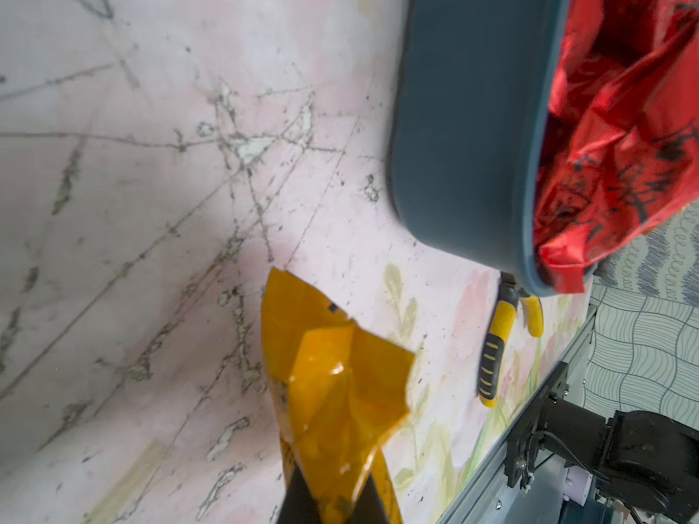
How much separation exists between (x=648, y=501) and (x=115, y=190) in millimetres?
508

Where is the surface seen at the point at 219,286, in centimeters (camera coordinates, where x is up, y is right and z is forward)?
(-0.7, -4.3, 11.1)

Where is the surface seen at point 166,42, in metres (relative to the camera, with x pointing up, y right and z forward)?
(0.054, -0.048, 0.086)

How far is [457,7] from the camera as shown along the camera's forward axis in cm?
12.5

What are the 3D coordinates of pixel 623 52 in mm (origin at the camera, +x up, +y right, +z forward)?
(74, 102, 133)

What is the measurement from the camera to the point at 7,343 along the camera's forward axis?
2.97 inches

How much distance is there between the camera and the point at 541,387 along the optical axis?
472 millimetres

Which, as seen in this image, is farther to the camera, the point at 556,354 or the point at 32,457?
the point at 556,354

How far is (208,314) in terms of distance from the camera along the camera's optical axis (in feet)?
0.363

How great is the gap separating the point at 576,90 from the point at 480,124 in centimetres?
4.2

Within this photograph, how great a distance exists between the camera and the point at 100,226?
0.084m

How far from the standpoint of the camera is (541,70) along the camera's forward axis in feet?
0.337

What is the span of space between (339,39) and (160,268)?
0.099m

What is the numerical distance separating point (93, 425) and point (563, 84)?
181mm

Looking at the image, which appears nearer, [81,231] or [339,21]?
[81,231]

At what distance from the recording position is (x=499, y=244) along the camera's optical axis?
0.408 feet

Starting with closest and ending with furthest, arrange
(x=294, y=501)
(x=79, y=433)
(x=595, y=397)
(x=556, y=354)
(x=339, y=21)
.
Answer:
(x=294, y=501)
(x=79, y=433)
(x=339, y=21)
(x=556, y=354)
(x=595, y=397)

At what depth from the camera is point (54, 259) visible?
0.079 m

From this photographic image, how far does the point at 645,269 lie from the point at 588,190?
0.642 m

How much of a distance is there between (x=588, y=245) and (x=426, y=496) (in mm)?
226

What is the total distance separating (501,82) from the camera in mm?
113

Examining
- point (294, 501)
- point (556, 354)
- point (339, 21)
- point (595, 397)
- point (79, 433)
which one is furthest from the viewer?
point (595, 397)

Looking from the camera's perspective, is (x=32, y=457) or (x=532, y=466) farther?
(x=532, y=466)
